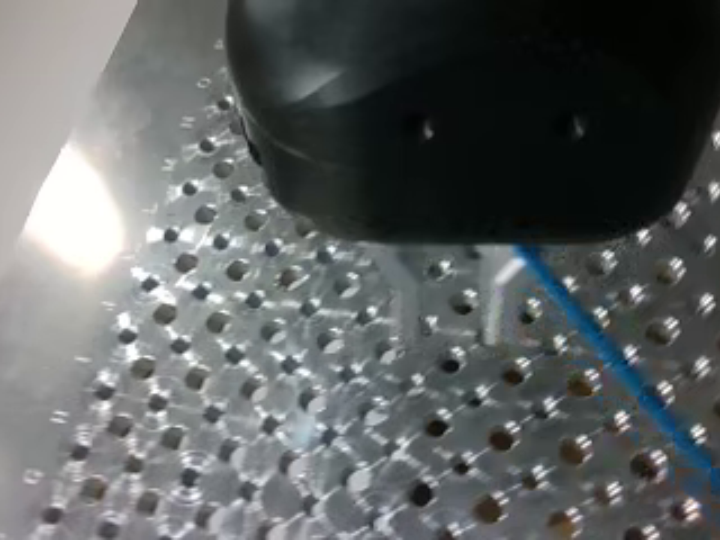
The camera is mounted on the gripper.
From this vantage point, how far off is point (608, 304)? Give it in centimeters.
20.6 cm, roughly.
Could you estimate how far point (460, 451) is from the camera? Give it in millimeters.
Approximately 197 mm.
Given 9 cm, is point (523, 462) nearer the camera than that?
no
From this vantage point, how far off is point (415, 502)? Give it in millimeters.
Somewhere near 193 mm.
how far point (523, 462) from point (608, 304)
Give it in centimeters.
Roughly 5.5 cm.
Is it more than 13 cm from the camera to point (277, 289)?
yes
